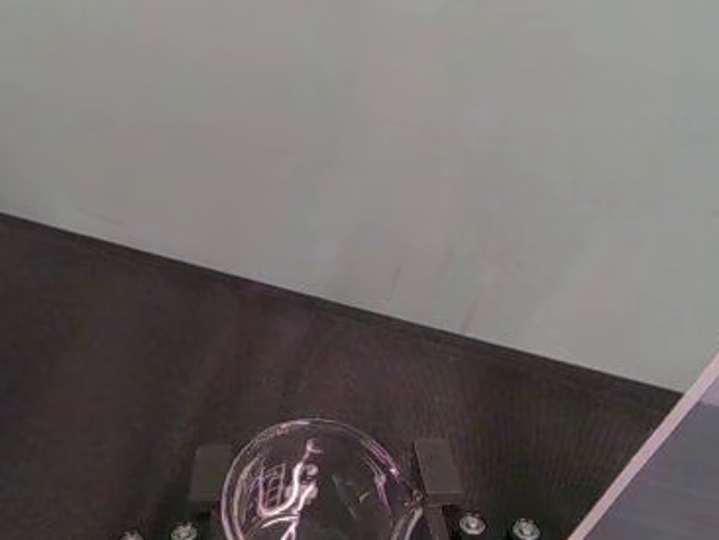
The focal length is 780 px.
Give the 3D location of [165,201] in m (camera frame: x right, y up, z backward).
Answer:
(-0.196, 0.069, -0.766)

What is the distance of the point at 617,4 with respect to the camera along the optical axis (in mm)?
578

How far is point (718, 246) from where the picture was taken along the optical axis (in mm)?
725

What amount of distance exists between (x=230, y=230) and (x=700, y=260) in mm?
447

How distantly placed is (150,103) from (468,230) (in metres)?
0.32

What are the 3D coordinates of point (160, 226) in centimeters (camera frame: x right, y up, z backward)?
(-20.8, 4.5, -79.3)

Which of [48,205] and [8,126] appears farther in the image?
[48,205]

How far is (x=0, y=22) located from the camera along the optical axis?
0.64 meters

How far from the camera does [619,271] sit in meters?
0.76

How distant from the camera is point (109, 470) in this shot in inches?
9.25

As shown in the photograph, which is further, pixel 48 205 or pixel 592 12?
pixel 48 205

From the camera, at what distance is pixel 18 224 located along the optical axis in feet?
0.98

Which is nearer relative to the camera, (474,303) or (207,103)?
(207,103)

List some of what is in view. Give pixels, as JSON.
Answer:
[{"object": "small beaker", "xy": [305, 521]}]

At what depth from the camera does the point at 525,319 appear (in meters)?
0.83

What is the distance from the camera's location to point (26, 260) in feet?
0.94

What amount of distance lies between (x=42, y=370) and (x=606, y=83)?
0.51m

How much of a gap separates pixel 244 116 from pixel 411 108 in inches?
5.88
